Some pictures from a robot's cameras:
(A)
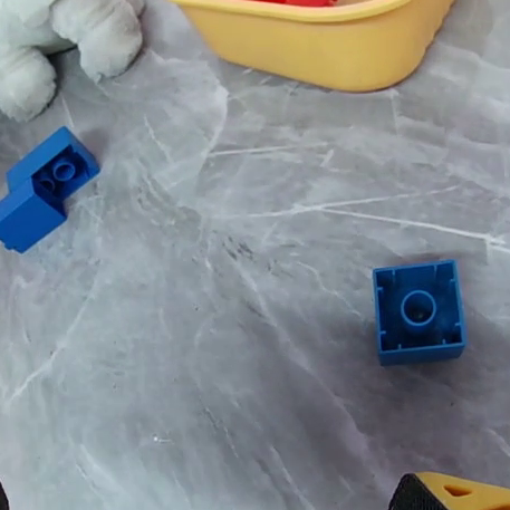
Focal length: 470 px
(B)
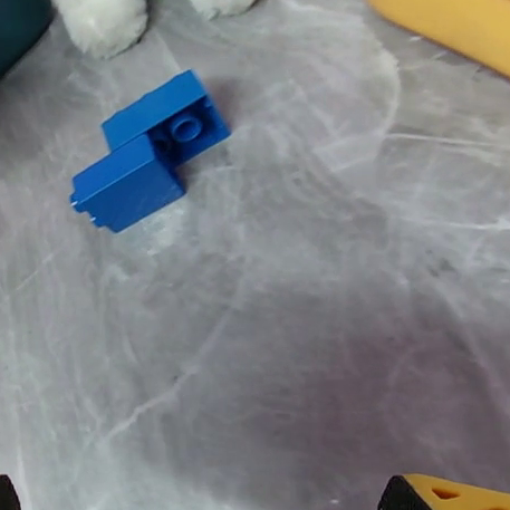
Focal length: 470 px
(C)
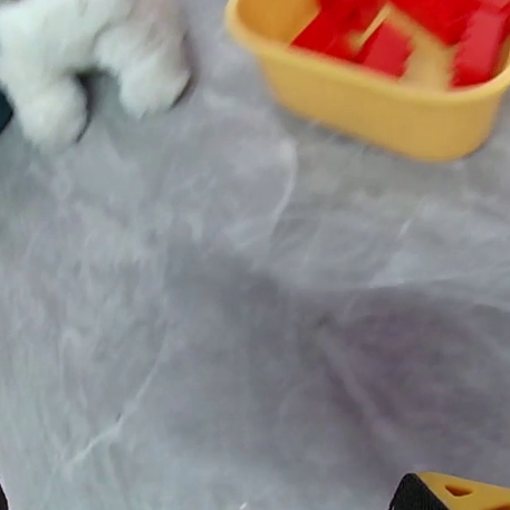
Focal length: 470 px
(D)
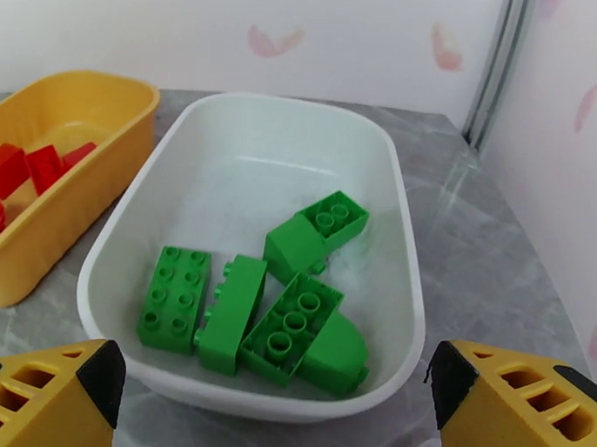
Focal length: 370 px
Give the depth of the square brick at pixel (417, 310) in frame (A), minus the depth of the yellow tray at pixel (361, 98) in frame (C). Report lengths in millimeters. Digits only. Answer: -41
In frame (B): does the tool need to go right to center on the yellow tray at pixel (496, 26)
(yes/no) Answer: yes
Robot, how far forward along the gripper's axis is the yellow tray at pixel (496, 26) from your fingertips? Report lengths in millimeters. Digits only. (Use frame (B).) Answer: 107
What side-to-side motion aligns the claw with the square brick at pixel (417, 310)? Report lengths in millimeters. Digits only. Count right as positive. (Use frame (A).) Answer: 78
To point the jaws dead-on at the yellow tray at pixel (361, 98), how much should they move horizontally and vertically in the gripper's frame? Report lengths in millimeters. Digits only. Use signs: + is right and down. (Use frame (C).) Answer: [74, -66]
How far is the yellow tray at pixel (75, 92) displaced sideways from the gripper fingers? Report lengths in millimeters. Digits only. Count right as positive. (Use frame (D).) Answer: -210
